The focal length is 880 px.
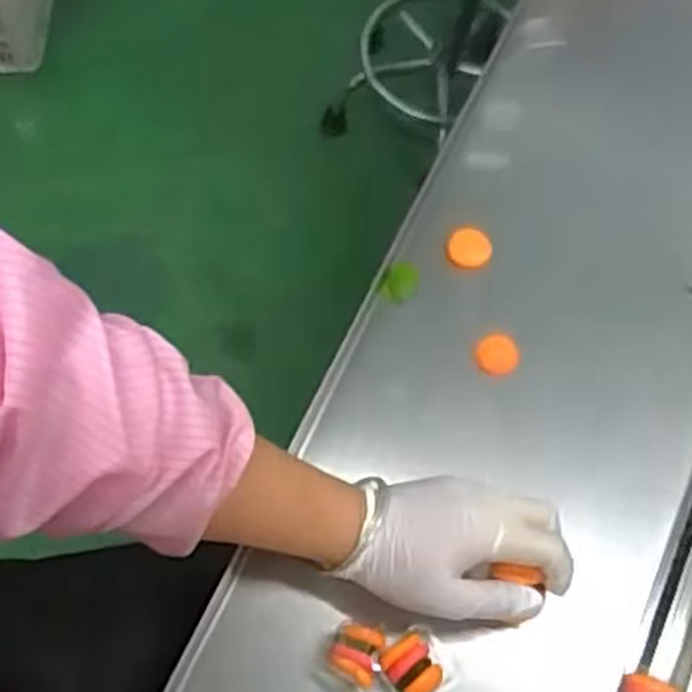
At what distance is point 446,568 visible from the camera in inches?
18.97

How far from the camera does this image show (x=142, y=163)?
1.634 m

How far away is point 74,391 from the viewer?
0.377 metres

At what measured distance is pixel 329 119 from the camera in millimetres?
1609

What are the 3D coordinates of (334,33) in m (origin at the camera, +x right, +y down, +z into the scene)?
(-0.039, -0.580, 1.760)

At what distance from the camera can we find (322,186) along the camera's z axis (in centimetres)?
160.5

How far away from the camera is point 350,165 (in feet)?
5.264

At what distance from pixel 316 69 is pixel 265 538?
55.84 inches

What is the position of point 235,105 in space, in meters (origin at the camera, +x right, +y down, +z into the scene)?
(-0.223, -0.445, 1.705)

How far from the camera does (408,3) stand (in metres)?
1.575

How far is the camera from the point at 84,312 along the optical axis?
0.380m

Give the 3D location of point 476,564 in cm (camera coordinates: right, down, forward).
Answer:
(6.9, 12.4, 49.8)

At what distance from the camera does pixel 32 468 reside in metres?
0.373
